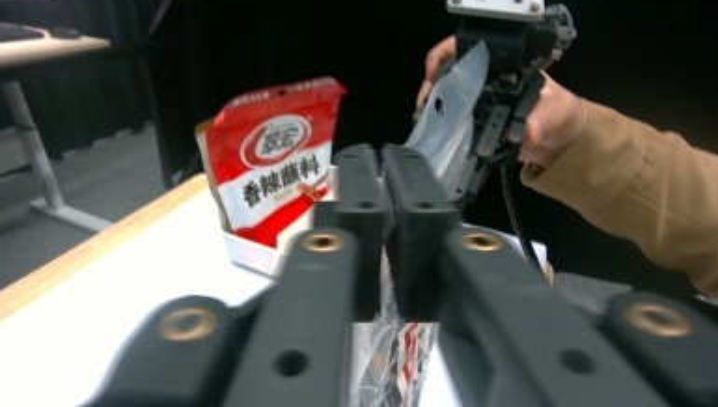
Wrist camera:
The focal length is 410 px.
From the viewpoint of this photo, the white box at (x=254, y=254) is 45.7 cm away.
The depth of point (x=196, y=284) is 45.7 cm.
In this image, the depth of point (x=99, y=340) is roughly 38.2 cm.
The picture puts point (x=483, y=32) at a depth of 25.6 cm.
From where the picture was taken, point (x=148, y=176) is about 204.0 cm away.
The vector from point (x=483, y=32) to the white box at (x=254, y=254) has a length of 32.7 cm.
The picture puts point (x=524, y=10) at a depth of 23.6 cm.
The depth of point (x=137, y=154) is 226.2 cm.
